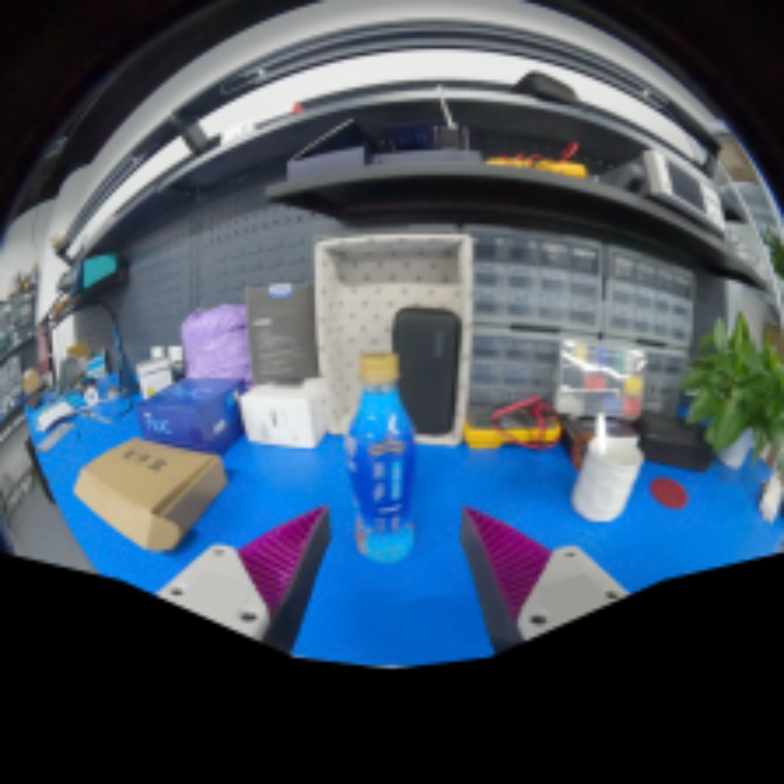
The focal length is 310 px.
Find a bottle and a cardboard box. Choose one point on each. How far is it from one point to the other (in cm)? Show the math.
Bottle: pixel (383, 474), depth ~ 25.1 cm
Cardboard box: pixel (148, 491), depth ~ 27.2 cm
Difference across the image ~ 30.5 cm
Depth difference = 27.2 - 25.1 = 2.1 cm
Distance = sqrt(difference across the image**2 + depth difference**2) = sqrt(30.5**2 + 2.1**2) = 30.6 cm
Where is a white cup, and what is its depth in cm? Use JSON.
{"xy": [607, 474], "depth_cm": 28.4}
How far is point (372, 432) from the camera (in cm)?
24.4
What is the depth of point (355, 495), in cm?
27.6
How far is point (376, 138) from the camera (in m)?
0.456
